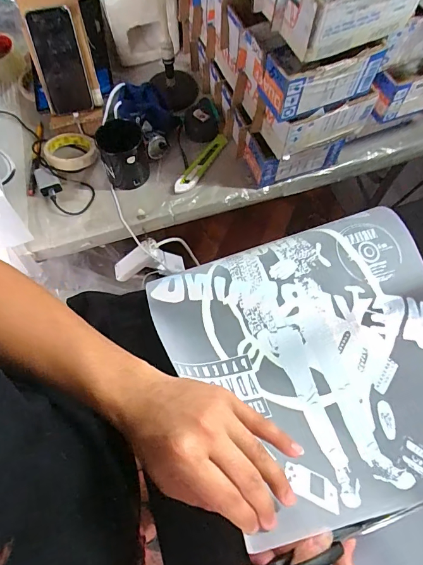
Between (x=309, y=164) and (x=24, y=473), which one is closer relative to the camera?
(x=24, y=473)

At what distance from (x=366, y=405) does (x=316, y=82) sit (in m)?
0.403

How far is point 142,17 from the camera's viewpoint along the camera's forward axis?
73.8cm

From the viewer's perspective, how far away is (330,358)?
1.420ft

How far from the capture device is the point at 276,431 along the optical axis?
0.313m

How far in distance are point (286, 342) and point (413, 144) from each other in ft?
1.740

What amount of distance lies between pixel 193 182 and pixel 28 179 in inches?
12.92

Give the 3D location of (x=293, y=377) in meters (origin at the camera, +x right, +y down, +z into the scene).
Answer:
(0.090, 0.104, 0.424)

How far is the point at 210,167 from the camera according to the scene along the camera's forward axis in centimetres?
71.8

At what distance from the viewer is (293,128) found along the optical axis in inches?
21.74

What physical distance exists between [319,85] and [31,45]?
54.6 cm

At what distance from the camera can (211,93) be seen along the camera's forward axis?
2.474 ft

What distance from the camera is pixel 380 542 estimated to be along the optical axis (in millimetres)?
363

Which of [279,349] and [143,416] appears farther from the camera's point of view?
[279,349]

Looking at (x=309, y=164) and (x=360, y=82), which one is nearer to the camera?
(x=360, y=82)

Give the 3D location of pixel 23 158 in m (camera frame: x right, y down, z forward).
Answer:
(-0.382, -0.252, 0.731)

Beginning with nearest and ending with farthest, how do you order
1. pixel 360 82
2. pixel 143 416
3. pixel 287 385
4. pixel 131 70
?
pixel 143 416 < pixel 287 385 < pixel 360 82 < pixel 131 70

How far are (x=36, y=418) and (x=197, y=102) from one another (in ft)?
2.148

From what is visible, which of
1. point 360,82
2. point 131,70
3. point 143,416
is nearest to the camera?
point 143,416

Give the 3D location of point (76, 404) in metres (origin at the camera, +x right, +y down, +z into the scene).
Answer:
(-0.119, 0.106, 0.331)

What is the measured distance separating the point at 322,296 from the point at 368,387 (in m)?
0.111

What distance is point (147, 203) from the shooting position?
68.5 cm

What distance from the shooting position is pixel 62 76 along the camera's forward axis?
29.84 inches
